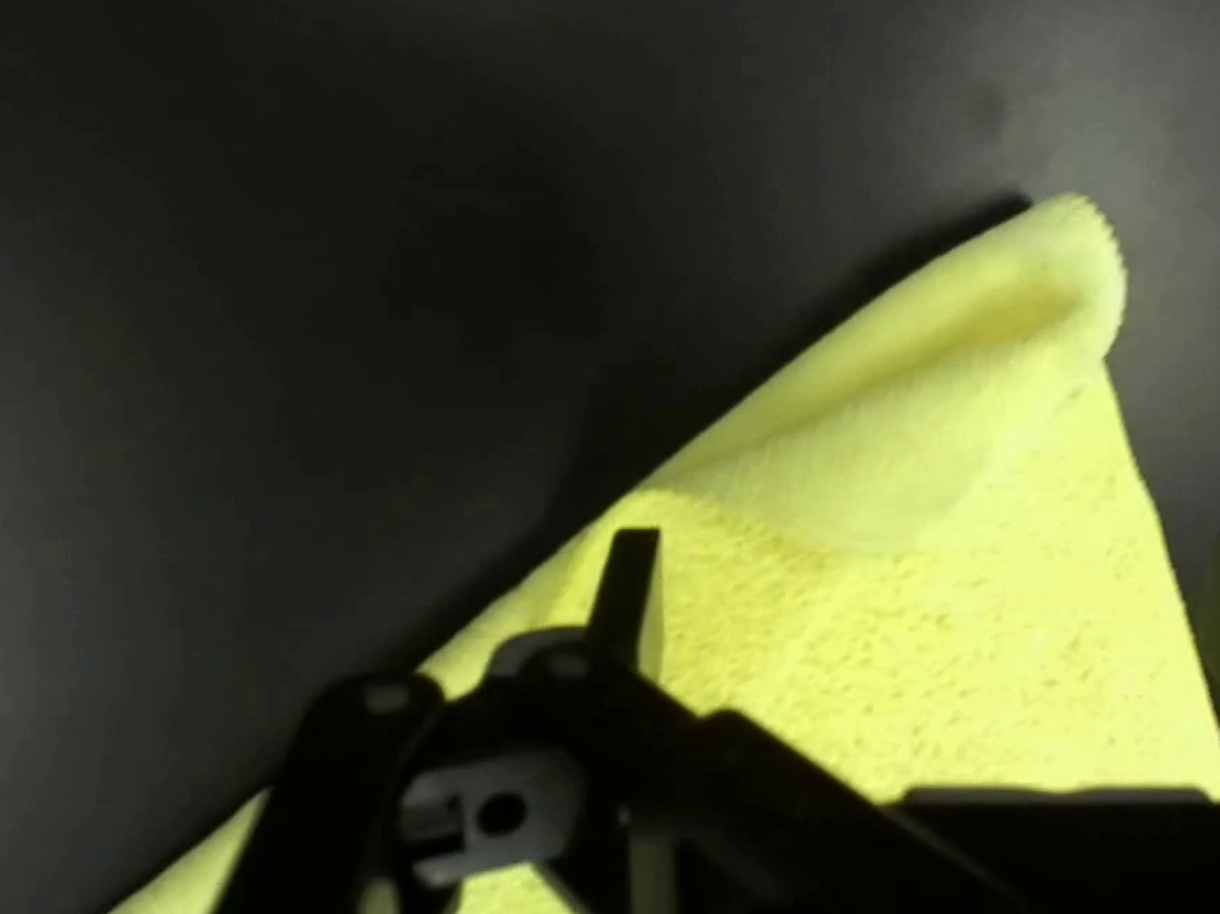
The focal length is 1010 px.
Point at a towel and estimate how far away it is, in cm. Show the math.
Location: (922, 603)
Edges: (448, 644), (1148, 497)
Size in the image = sqrt((1148 - 448)**2 + (644 - 497)**2) = 715 px
Real size ~ 15.7 cm
Distance = focal length * real size / size in the image = 1010 * 15.7 / 715 = 22.2 cm
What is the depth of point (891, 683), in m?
0.225
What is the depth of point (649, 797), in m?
0.092
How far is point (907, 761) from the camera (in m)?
0.231
